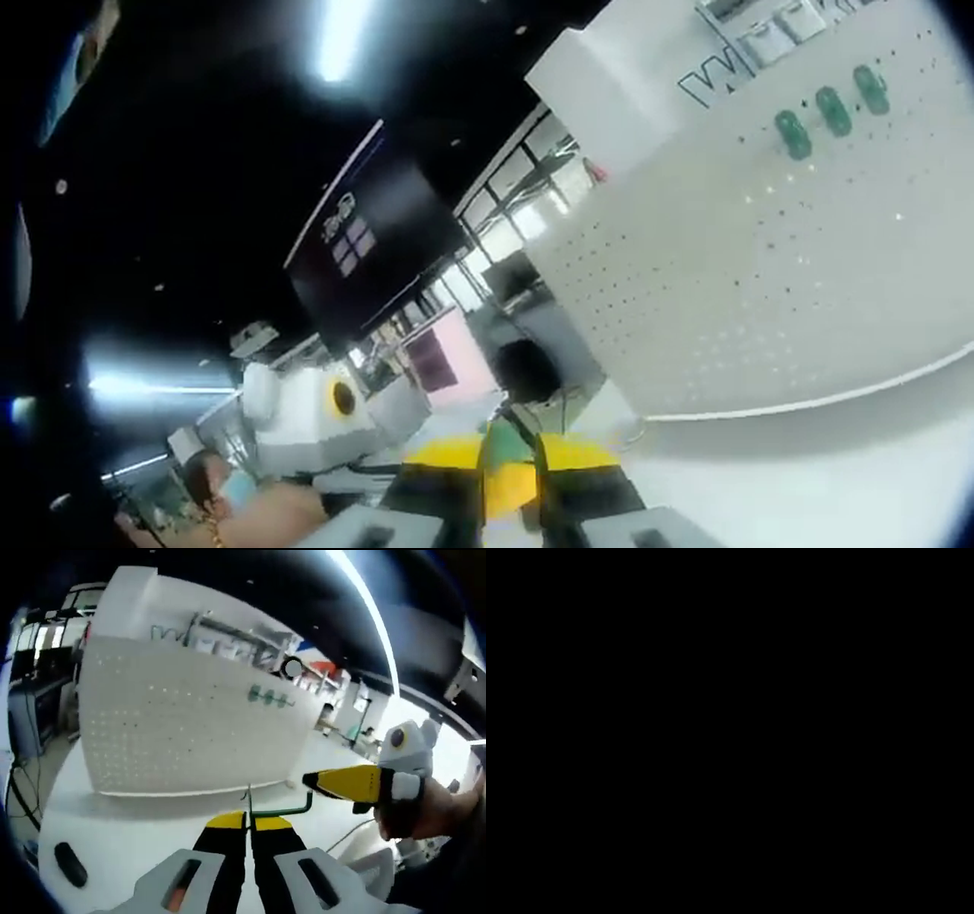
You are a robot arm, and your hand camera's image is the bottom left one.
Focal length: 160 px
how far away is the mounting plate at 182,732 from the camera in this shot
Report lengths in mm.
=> 336 millimetres
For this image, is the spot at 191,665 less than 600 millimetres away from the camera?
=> yep
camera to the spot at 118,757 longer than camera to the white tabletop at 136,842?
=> yep
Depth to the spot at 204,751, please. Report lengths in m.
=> 0.385 metres
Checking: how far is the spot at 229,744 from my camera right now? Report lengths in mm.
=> 416 millimetres
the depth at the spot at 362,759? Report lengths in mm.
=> 1488 millimetres
